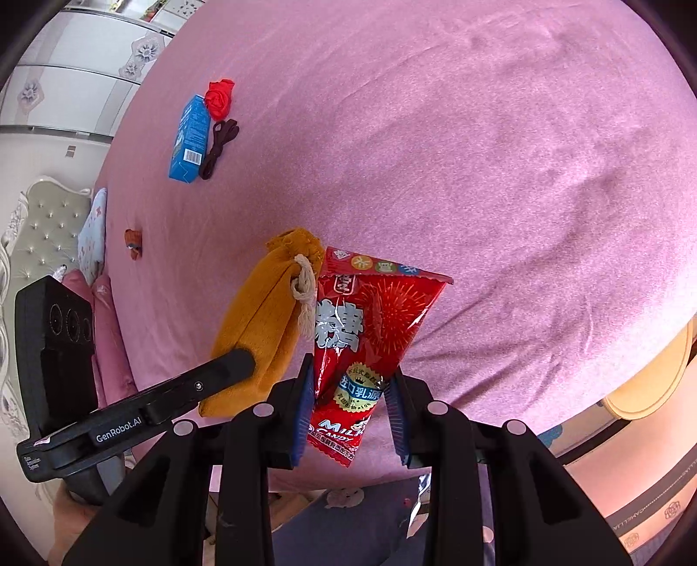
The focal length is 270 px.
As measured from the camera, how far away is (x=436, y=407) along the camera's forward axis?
0.246 feet

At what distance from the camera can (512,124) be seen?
154mm

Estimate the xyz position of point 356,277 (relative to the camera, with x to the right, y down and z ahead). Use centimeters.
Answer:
(0.3, -0.5, 9.1)

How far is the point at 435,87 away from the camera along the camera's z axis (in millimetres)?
184

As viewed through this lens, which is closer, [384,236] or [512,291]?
[512,291]

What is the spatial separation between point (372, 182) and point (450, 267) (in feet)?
0.333

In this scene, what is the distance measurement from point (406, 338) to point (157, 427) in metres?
0.119

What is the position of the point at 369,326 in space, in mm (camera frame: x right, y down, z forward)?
(8, 12, 93)

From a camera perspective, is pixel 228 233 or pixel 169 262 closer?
pixel 228 233

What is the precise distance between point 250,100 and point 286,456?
16.93 inches

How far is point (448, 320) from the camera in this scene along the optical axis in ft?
0.638

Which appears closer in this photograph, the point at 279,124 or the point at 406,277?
the point at 406,277

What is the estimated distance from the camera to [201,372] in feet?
0.407

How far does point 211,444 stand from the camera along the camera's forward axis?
2.48 inches

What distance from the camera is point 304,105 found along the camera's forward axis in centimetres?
25.7

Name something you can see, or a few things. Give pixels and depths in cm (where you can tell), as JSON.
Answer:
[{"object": "pouch", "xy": [262, 322], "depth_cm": 14.4}, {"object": "dark cord", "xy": [220, 146]}, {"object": "purple cloth", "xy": [370, 505]}, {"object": "headboard", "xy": [39, 227]}, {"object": "blue carton", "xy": [190, 139], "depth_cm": 31.9}, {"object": "red milk candy wrapper", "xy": [366, 331], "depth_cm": 9.3}]

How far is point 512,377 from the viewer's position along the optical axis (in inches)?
6.35

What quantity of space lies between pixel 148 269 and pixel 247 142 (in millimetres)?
423
